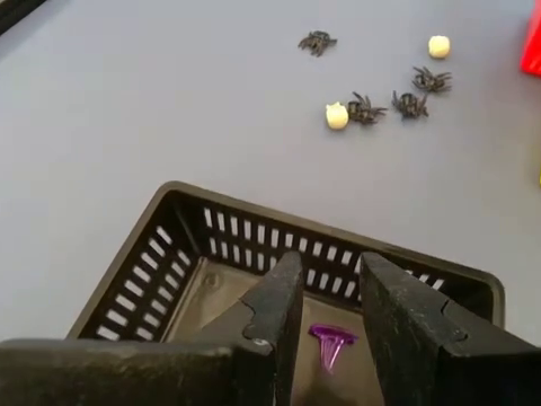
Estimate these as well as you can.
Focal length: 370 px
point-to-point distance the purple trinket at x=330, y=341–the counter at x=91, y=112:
230 millimeters.
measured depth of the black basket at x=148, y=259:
165 millimeters.
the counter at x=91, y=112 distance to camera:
273 millimeters.
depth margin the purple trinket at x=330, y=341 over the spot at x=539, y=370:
143 millimeters.
